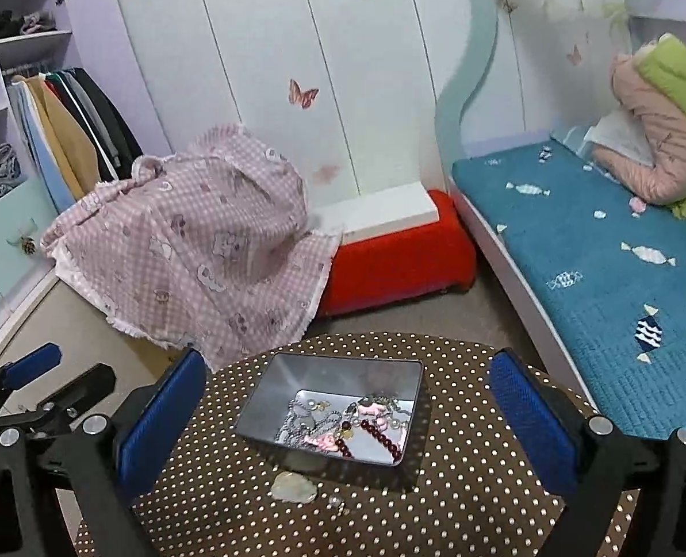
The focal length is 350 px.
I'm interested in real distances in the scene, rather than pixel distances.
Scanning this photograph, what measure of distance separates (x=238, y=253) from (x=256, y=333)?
23.7cm

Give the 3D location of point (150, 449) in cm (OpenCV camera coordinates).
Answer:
(-4.8, 4.4, 7.2)

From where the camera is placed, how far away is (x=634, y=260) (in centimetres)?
68.6

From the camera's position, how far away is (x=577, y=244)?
0.812 meters

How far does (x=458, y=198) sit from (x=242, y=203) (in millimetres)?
822

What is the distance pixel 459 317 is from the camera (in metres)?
1.320

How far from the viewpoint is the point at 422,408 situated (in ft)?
0.888

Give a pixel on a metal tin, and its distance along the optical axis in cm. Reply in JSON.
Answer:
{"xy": [336, 371], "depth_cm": 32.1}

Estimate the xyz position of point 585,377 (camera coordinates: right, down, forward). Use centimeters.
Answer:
(46.4, 20.2, 54.9)

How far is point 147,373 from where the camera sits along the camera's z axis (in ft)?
3.695

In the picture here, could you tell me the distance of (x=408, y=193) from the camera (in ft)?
4.601

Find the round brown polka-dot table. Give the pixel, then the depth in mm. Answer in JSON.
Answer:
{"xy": [376, 538], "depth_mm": 225}

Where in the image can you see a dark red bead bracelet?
[376,435]

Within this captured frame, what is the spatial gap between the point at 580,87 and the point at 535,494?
5.528 feet

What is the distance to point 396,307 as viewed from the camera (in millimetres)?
1462

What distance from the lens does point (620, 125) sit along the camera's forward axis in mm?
886

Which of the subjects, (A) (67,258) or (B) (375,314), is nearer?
(A) (67,258)

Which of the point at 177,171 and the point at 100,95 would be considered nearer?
the point at 177,171

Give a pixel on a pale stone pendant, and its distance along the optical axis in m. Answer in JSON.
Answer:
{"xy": [294, 488], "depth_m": 0.272}

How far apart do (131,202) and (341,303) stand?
862 millimetres

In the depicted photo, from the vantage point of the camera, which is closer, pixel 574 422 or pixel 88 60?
pixel 574 422
